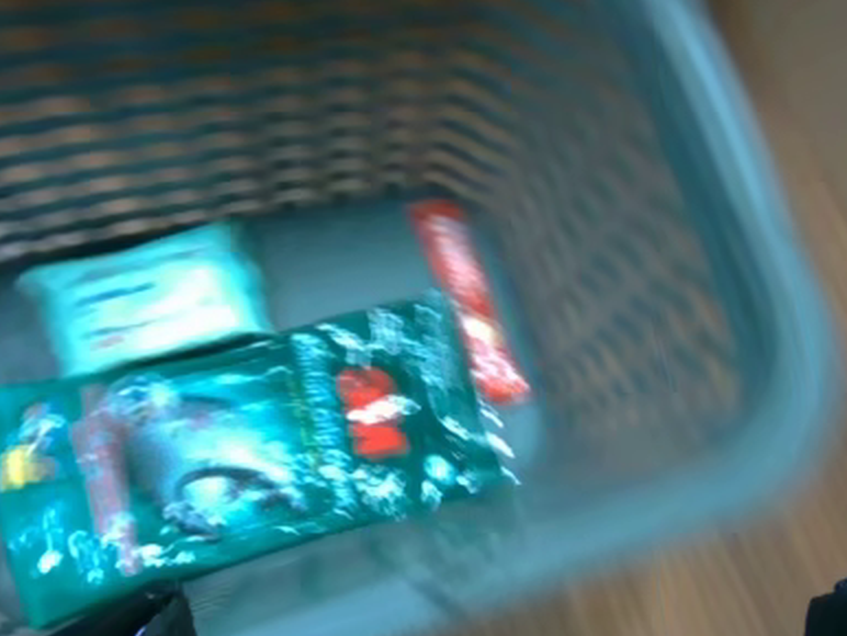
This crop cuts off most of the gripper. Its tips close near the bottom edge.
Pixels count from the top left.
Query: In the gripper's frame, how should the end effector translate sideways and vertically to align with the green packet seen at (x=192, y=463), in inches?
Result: left: 7.7, down: 6.7
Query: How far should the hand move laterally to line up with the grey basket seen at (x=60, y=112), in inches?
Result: left: 8.7
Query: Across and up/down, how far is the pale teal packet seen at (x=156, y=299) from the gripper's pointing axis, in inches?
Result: left: 8.8, down: 3.3
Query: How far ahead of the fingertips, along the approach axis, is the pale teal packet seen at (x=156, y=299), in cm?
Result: 34.7
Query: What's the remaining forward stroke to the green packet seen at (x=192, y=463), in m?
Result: 0.292
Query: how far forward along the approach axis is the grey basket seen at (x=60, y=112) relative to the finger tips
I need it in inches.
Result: 11.6
